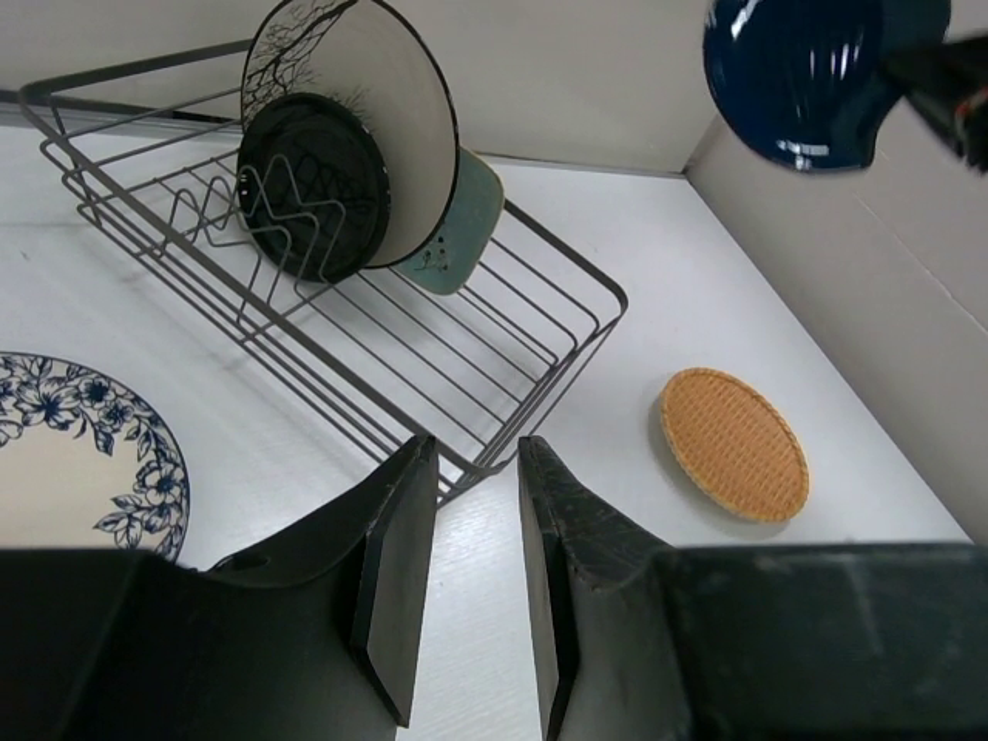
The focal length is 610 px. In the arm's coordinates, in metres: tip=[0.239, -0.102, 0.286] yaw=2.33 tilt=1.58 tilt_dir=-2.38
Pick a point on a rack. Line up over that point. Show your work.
Rack: at (392, 362)
Where the gripper would land: (306, 691)
Error right in the picture ~ 0.023 m
Error up in the picture ~ 0.257 m
Picture right, in the arm's axes = (cos(yaw), sin(yaw)) = (cos(2.33), sin(2.33)) = (-0.688, 0.725)
Picture up, in the arm's axes = (-sin(yaw), cos(yaw)) = (-0.725, -0.688)
Move = error right * picture right + error up * picture up = 0.023 * (-0.688, 0.725) + 0.257 * (-0.725, -0.688) = (-0.202, -0.160) m
Goal = tip + move = (0.239, -0.102) + (-0.202, -0.160) = (0.037, -0.262) m
Length of the move = sqrt((-0.202)**2 + (-0.160)**2) = 0.258 m
Lined up already (within 0.02 m)? 0.258 >= 0.02, so no
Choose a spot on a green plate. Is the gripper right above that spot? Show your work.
Green plate: at (443, 263)
Where the gripper would land: (306, 691)
Error right in the picture ~ 0.044 m
Error up in the picture ~ 0.321 m
Picture right, in the arm's axes = (cos(yaw), sin(yaw)) = (cos(2.33), sin(2.33)) = (-0.688, 0.725)
Picture up, in the arm's axes = (-sin(yaw), cos(yaw)) = (-0.725, -0.688)
Move = error right * picture right + error up * picture up = 0.044 * (-0.688, 0.725) + 0.321 * (-0.725, -0.688) = (-0.263, -0.189) m
Goal = tip + move = (0.239, -0.102) + (-0.263, -0.189) = (-0.024, -0.291) m
Length of the move = sqrt((-0.263)**2 + (-0.189)**2) = 0.324 m
Lined up (within 0.02 m)? 0.324 >= 0.02, so no
